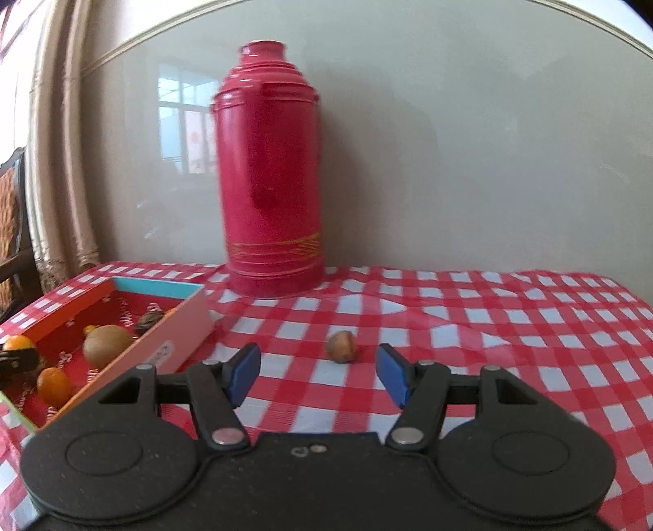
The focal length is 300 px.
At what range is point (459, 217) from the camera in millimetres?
458

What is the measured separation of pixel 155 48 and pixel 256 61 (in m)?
0.370

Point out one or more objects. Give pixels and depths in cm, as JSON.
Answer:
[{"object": "red-and-white checked tablecloth", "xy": [510, 326], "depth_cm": 30.3}, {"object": "small brown nut-like fruit", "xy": [341, 346], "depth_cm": 26.7}]

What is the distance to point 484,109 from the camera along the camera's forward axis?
1.260ft

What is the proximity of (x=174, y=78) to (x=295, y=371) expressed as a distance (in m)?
0.598

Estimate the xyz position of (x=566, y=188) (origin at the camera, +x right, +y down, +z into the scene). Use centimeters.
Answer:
(43.6, -15.5, 38.6)

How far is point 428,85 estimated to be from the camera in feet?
1.292

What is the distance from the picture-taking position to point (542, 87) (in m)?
0.335

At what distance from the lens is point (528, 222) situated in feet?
1.404

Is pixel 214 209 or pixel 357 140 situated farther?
pixel 214 209

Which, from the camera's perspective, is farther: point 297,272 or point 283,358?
point 297,272

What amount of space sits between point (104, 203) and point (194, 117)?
348mm

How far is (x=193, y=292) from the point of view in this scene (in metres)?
0.322

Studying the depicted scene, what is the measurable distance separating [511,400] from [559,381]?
22.4 cm

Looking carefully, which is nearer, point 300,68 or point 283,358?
point 283,358

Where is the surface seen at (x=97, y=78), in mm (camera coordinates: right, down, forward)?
(-577, -517, 501)

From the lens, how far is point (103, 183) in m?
0.600

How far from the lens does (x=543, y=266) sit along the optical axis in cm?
44.3
